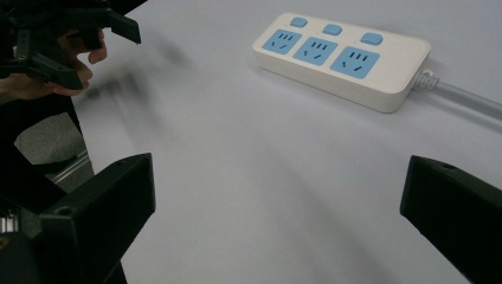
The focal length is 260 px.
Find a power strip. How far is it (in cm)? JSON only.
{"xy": [342, 57], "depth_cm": 24.3}
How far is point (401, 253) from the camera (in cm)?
17.6
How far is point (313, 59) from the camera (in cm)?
25.3
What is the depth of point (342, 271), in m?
0.181
